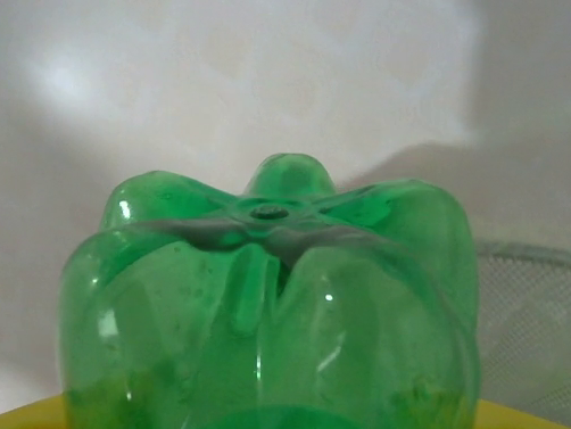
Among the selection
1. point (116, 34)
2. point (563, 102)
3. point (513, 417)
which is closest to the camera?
point (513, 417)

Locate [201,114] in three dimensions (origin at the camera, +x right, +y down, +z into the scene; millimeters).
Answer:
(-49, -59, 263)

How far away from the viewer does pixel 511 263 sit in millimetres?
223

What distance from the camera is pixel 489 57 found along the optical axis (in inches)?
9.91

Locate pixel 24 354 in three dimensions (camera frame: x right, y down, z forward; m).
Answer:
(-0.218, 0.117, 0.360)

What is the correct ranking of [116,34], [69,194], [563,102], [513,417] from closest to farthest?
1. [513,417]
2. [116,34]
3. [563,102]
4. [69,194]

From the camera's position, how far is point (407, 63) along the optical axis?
0.25m

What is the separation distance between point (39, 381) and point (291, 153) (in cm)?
30.3

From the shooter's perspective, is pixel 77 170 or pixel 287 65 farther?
pixel 77 170

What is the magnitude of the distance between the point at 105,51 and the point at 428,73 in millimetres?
180

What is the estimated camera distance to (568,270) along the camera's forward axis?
206mm

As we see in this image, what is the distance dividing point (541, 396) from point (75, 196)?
0.30m

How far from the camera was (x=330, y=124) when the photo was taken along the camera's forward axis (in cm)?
26.8

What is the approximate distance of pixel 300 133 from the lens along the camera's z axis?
271 millimetres

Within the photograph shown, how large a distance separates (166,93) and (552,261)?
0.22 metres

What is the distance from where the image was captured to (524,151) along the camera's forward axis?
0.28m

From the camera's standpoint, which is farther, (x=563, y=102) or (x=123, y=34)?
(x=563, y=102)

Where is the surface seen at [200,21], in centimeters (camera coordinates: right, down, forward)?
(-4.5, -10.2, 23.8)

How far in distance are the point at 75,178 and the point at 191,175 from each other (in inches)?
2.93

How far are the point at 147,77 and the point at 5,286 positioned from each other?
198 mm

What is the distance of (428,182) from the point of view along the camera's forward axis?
289 mm

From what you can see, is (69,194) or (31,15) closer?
(31,15)

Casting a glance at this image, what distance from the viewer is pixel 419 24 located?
242 mm
